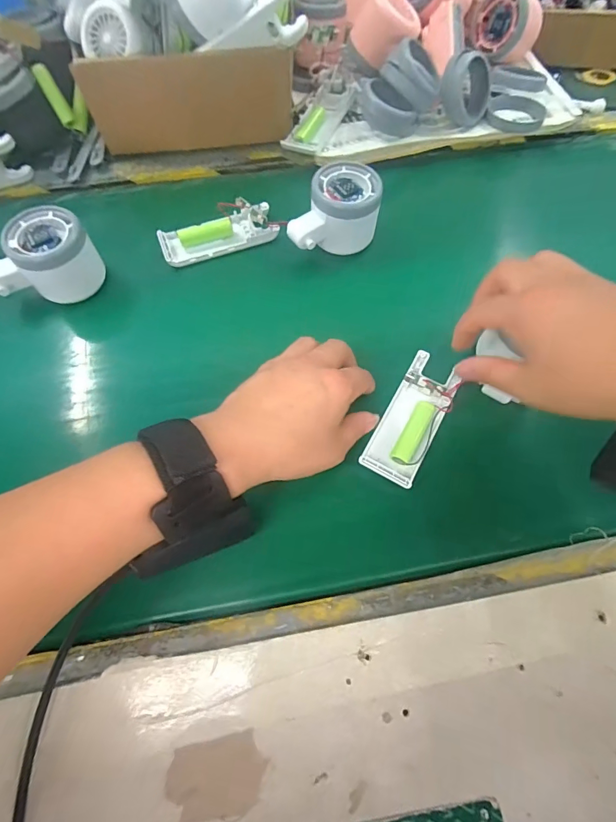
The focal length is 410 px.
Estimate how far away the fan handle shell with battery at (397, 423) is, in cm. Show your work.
Endpoints: (453, 368), (390, 481)
True size ~ 9.4 cm
Apparent size = sqrt((453 - 390)**2 + (481 - 368)**2) = 129 px
Distance = focal length * true size / apparent size = 410 * 9.4 / 129 = 29.9 cm
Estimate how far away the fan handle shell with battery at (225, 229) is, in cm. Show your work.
Endpoints: (163, 256), (277, 223)
True size ~ 10.6 cm
Apparent size = sqrt((277 - 163)**2 + (256 - 223)**2) = 119 px
Distance = focal length * true size / apparent size = 410 * 10.6 / 119 = 36.5 cm
